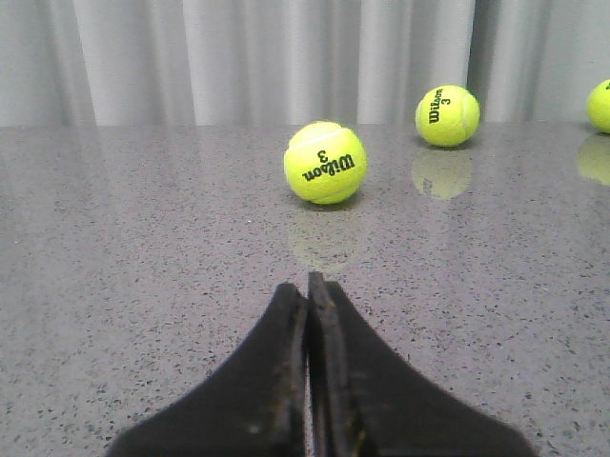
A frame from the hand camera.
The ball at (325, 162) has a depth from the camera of 35.1 cm.
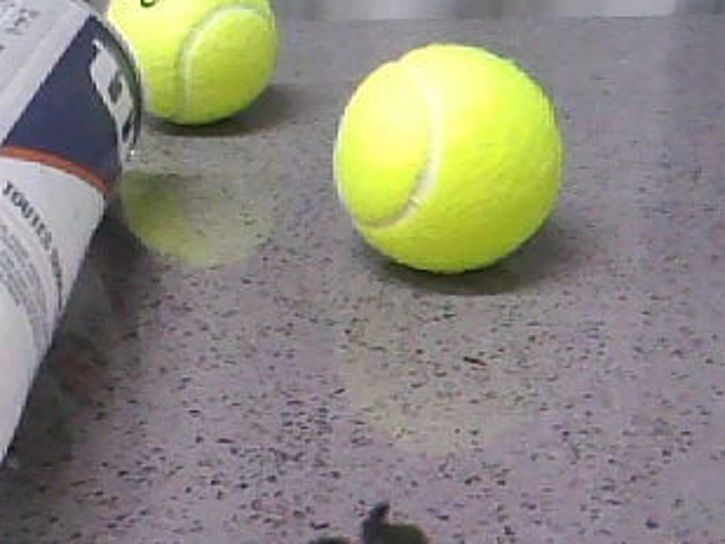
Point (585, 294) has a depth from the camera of 33.1 cm.
